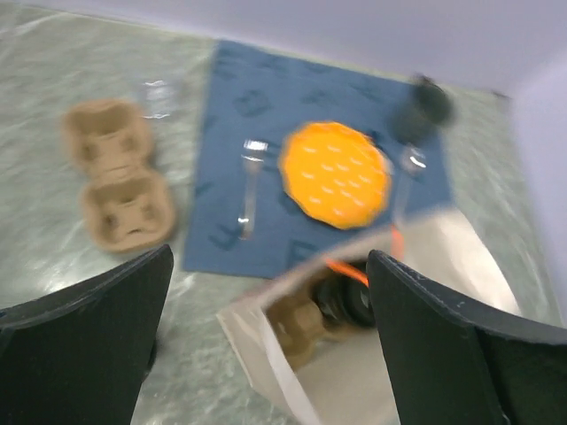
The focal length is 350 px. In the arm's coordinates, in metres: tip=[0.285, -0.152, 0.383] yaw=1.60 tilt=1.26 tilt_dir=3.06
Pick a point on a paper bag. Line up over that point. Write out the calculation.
Paper bag: pixel (341, 389)
Where the gripper would land: (190, 315)
Error right in the image ≈ 0.227 m
Error up in the image ≈ -0.098 m
Image right, in the arm's axes = (cos(yaw), sin(yaw)) = (cos(1.60), sin(1.60)) = (-0.029, 1.000)
Image up, in the arm's axes = (-sin(yaw), cos(yaw)) = (-1.000, -0.029)
Move = error right × image right + error up × image up = 0.227 × (-0.029, 1.000) + (-0.098) × (-1.000, -0.029) = (0.091, 0.230) m
New position = tip + move = (0.285, -0.152) + (0.091, 0.230) = (0.376, 0.078) m
Distance to move = √(0.091² + 0.230²) = 0.247 m
Lined up before the move (within 0.02 m)? 0.247 ≥ 0.02, so no
